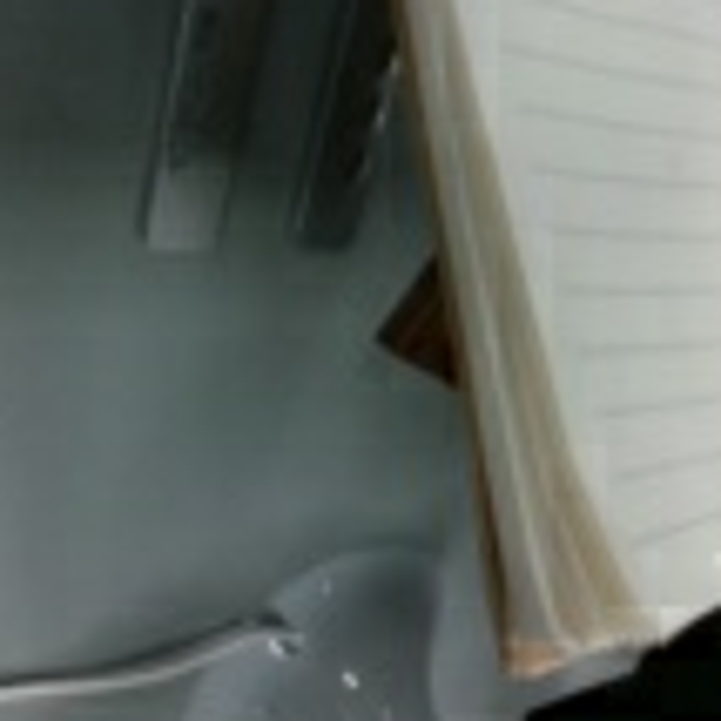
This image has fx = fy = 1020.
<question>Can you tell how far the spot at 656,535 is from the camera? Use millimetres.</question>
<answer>129 millimetres</answer>
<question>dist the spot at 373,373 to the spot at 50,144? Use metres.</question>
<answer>0.144 metres</answer>
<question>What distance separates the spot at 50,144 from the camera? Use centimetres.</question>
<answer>25.3 centimetres</answer>
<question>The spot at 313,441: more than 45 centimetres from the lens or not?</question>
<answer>no</answer>
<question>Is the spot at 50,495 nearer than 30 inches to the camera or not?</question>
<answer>yes</answer>
